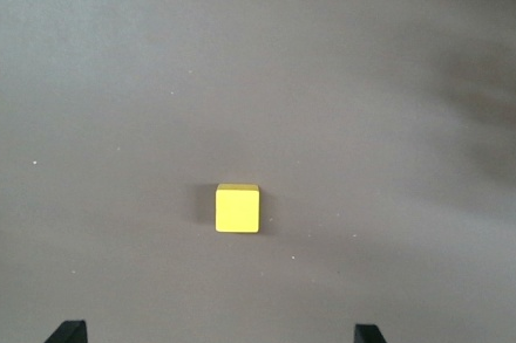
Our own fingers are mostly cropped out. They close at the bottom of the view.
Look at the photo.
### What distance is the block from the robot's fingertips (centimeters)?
36.1 cm

